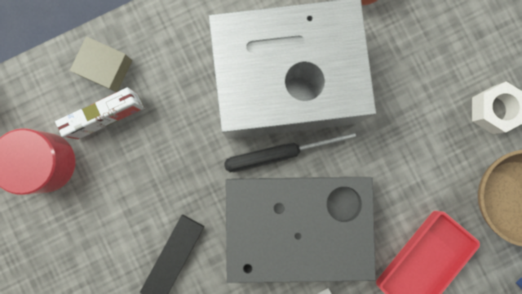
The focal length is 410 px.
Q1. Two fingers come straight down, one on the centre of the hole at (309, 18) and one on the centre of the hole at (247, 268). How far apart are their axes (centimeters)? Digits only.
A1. 17

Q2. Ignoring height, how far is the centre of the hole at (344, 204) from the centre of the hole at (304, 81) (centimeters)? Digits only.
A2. 9

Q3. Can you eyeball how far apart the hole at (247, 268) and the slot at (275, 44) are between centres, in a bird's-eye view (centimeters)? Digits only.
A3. 15

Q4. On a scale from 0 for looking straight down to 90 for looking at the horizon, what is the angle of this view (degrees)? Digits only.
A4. 3

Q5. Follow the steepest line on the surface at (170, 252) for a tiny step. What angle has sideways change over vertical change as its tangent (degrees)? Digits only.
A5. 90

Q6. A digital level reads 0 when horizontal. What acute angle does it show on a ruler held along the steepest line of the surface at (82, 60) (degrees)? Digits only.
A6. 0

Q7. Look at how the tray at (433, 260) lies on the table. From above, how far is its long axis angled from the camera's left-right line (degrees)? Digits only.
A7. 50

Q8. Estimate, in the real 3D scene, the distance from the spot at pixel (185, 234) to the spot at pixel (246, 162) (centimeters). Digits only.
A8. 7

